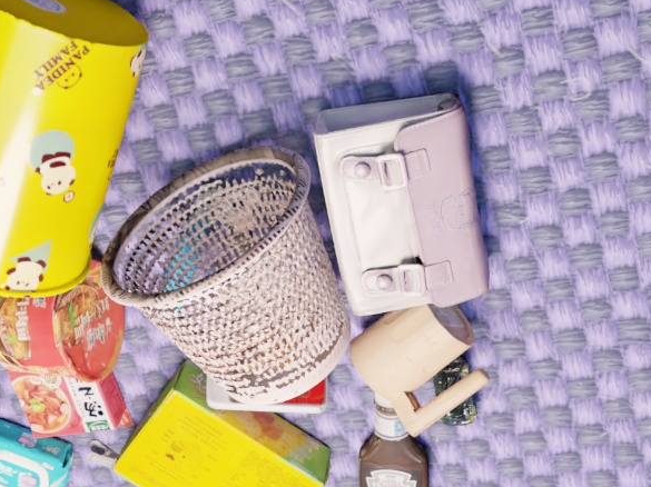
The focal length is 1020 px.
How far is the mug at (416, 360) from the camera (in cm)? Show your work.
Opposite edges: (375, 394), (469, 324)
True span ~ 12.2 cm
Apparent span = sqrt((469 - 375)**2 + (394 - 324)**2) = 117 px
Distance from the camera = focal length * true span / apparent span = 1020 * 12.2 / 117 = 106.4 cm
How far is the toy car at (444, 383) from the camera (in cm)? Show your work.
Opposite edges: (456, 358), (467, 424)
True span ~ 7.3 cm
Apparent span = sqrt((467 - 456)**2 + (424 - 358)**2) = 67 px
Distance from the camera = focal length * true span / apparent span = 1020 * 7.3 / 67 = 111.1 cm
